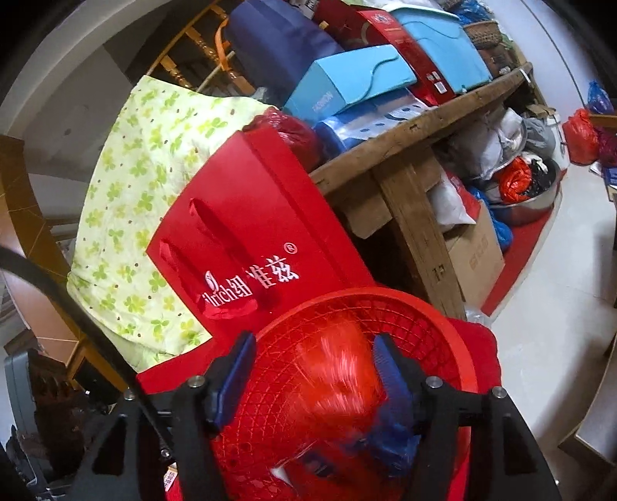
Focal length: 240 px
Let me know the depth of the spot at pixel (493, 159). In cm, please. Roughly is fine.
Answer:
60 cm
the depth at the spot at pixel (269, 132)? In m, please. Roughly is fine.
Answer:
0.22 m
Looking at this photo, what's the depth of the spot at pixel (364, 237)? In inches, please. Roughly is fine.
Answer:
17 in
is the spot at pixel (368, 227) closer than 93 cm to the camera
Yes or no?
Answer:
yes
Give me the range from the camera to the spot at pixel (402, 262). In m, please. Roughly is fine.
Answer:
0.54 m
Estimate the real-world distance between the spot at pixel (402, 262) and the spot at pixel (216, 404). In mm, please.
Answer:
538 mm
